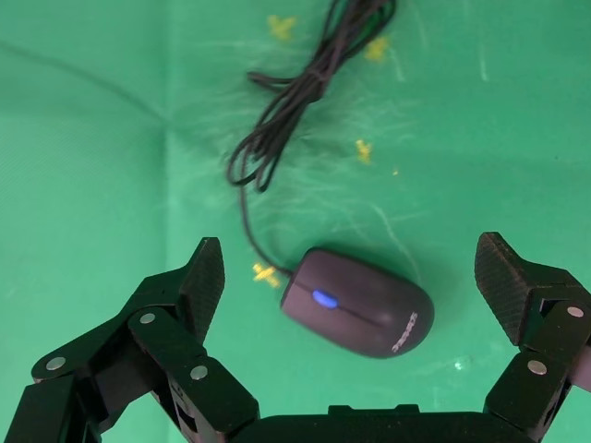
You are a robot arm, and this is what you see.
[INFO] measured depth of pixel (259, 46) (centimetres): 22.2
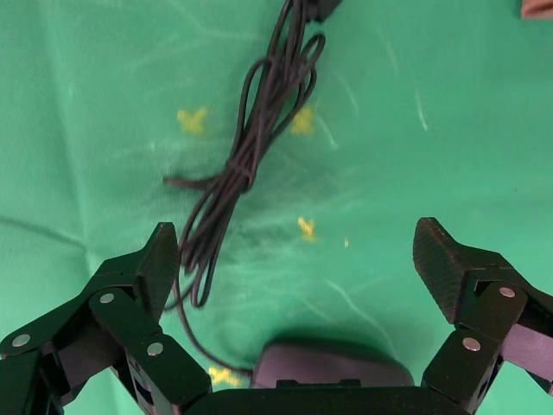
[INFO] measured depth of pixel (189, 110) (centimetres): 18.0
